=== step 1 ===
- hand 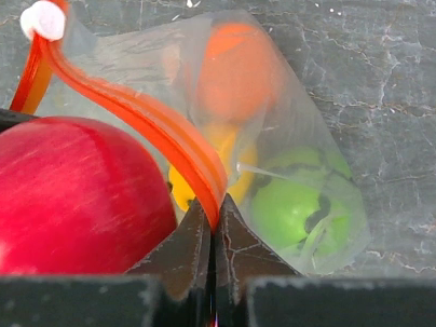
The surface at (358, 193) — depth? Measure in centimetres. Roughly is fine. 37
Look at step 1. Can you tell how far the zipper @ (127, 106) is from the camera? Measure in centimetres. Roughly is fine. 13
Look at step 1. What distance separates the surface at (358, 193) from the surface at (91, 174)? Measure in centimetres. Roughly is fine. 29
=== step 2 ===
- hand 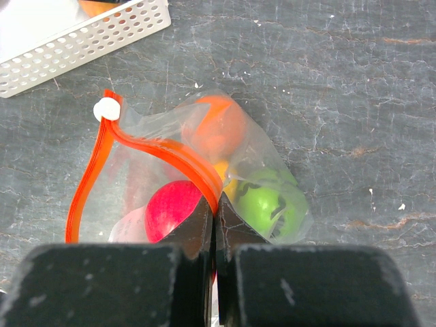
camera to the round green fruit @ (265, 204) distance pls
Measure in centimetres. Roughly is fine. 28
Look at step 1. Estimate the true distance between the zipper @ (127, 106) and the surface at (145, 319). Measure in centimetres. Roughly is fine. 10
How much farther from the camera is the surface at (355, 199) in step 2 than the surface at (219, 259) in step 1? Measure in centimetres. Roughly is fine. 27
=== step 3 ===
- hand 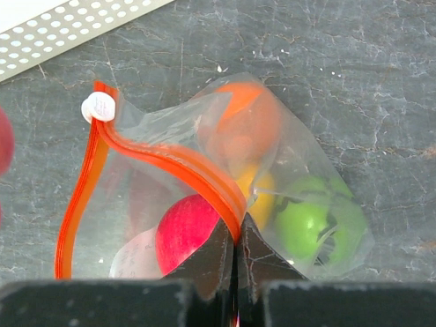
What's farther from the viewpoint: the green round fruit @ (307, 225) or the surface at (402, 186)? surface at (402, 186)
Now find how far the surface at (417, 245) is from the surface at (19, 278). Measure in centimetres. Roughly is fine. 43
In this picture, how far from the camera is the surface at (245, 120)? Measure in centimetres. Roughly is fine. 33
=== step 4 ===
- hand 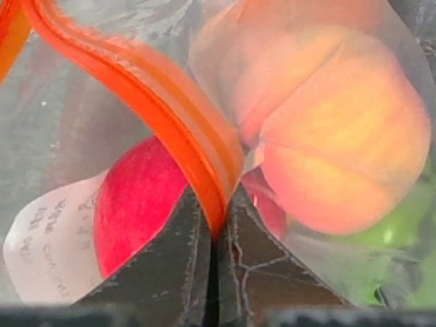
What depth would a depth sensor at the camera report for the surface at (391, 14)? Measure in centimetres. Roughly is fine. 36
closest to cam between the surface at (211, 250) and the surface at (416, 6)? surface at (211, 250)
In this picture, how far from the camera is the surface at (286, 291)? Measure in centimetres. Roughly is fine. 9
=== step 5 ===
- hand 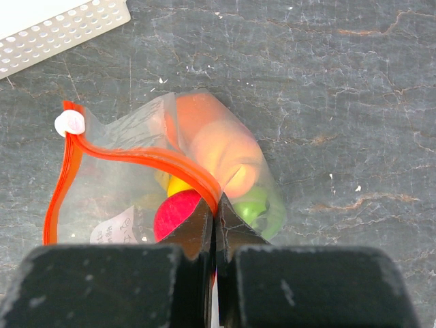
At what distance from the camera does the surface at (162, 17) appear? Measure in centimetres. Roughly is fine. 38
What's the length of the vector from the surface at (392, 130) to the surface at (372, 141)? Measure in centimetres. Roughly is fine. 4
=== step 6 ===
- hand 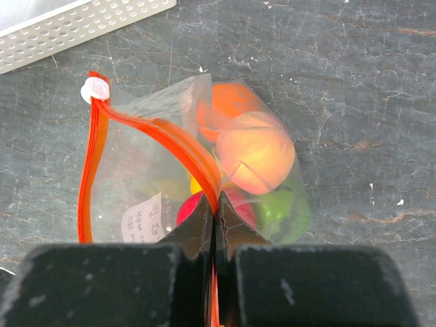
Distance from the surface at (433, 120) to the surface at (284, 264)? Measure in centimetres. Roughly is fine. 45
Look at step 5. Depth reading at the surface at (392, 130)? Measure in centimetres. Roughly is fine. 40
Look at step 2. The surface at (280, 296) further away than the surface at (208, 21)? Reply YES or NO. NO
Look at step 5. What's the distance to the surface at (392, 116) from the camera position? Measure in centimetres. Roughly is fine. 40
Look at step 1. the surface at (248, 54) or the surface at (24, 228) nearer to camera surface at (24, 228)
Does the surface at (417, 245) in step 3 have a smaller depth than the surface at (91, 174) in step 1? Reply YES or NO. NO
